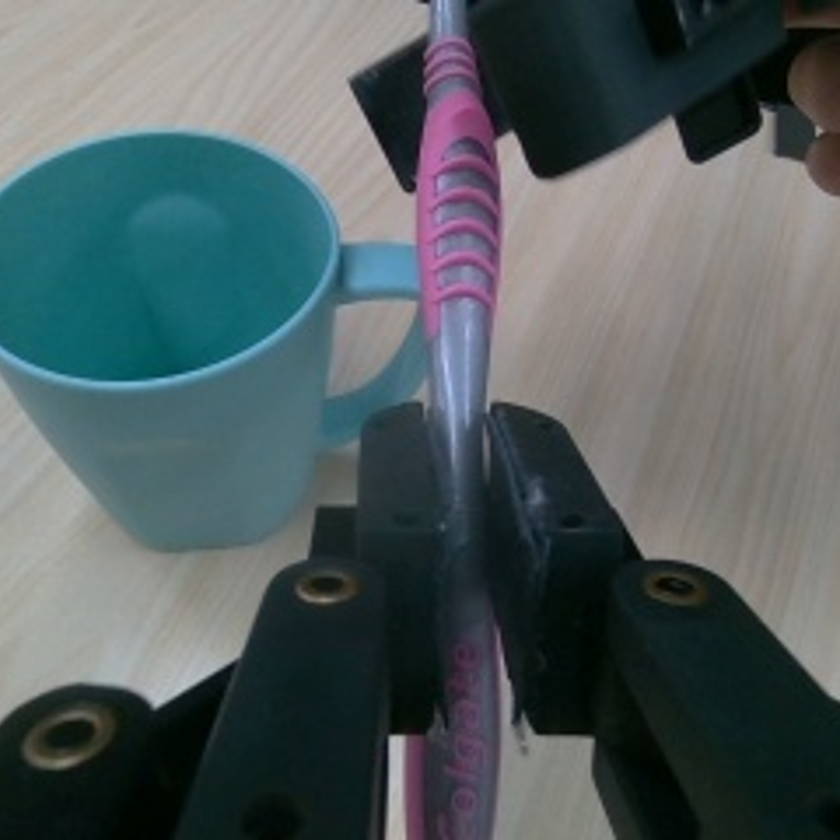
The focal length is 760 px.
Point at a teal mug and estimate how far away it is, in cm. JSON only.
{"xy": [159, 271], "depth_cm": 23.2}
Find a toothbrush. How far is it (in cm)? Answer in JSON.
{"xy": [453, 754], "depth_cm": 9.1}
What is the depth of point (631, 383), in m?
0.295
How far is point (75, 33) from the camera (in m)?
0.407
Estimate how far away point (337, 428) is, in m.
0.244
